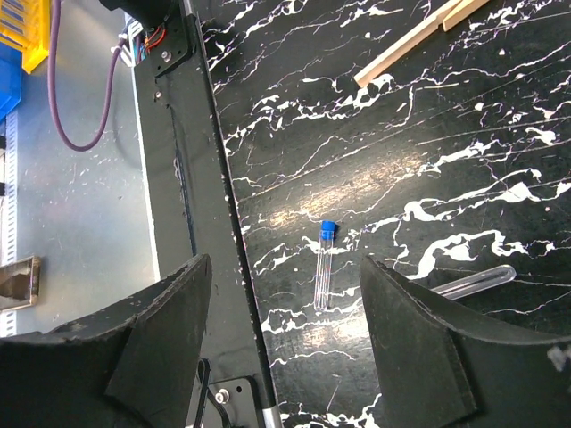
(1) Could you estimate how far the point at (371,316) is from the camera?
Solution: 0.128 m
(2) Estimate depth: the point at (432,107).
Solution: 0.310 m
(3) What's the z-distance of the blue-capped test tube from the camera?
Solution: 0.334 m
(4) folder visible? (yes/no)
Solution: no
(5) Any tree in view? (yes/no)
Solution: no
